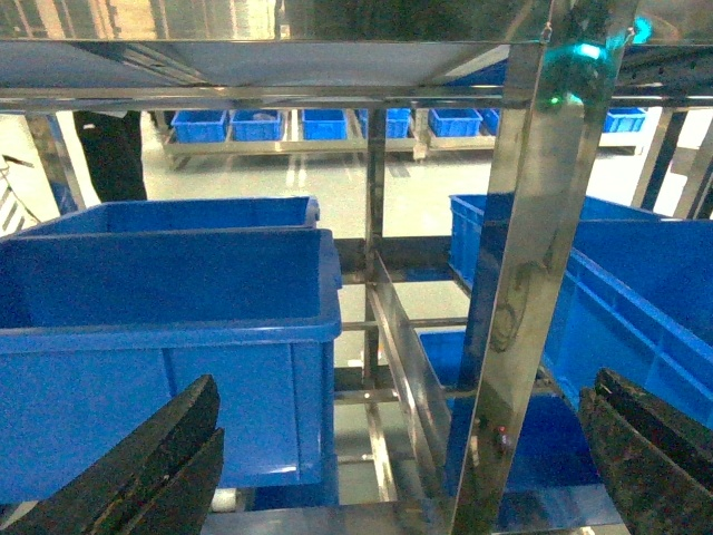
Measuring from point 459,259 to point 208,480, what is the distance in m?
0.925

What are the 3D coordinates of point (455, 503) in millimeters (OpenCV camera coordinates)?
(70, 179, 361)

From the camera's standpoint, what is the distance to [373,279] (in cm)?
99.0

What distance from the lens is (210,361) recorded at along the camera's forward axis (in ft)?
1.191

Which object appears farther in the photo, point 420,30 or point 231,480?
point 231,480

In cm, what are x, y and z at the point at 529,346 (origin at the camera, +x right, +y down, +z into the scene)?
(9.8, 4.0, 27.3)

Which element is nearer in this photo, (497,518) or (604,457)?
(604,457)

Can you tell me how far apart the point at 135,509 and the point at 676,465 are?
89mm

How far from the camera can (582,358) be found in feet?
1.622

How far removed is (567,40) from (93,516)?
21.6cm

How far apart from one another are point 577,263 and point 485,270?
10.67 inches

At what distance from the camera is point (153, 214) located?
95.6 cm

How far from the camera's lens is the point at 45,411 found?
14.53 inches

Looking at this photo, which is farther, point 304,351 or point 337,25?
point 304,351

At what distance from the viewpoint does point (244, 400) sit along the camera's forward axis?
38.0cm

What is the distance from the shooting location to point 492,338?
267mm

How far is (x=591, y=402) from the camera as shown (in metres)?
0.100

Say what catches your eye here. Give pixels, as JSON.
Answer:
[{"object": "shelf", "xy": [523, 279]}]
